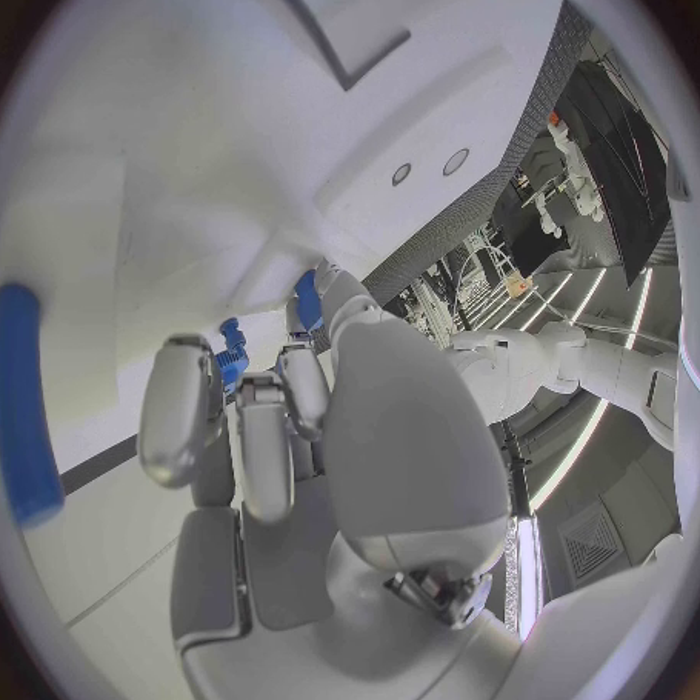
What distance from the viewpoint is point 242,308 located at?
125 mm

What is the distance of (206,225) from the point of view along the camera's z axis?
0.199 feet

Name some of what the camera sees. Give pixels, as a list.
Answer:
- blue cylindrical peg (20, 400)
- white task board (170, 166)

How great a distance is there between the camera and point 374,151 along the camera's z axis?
7.3cm

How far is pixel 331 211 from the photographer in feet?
0.30

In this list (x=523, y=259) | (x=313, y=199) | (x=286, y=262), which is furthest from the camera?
(x=523, y=259)

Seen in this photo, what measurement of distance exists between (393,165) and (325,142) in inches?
1.47

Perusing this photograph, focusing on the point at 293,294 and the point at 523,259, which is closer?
the point at 293,294

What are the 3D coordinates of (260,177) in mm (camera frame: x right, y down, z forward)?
(-32, -49, 60)

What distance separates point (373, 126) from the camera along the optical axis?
0.07m

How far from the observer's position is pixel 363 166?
0.08 meters

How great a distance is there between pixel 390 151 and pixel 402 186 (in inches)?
1.35

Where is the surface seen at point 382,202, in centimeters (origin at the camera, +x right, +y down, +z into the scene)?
(1.9, -7.0, 11.0)

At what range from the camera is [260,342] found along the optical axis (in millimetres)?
203

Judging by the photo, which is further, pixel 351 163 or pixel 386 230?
pixel 386 230

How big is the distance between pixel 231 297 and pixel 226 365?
0.229 ft

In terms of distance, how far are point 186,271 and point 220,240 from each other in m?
0.02

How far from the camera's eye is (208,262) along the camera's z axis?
0.246 feet
